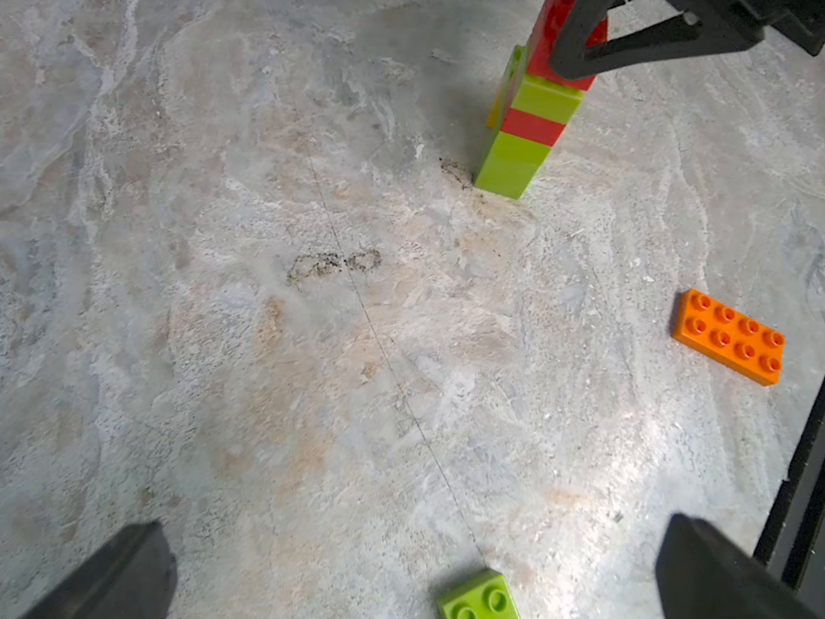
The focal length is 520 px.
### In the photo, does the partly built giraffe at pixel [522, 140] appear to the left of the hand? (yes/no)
no

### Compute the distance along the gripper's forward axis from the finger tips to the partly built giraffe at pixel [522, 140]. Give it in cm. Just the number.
22.6

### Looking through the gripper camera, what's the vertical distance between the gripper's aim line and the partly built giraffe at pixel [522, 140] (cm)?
up by 0.8

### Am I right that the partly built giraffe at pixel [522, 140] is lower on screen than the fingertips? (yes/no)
no

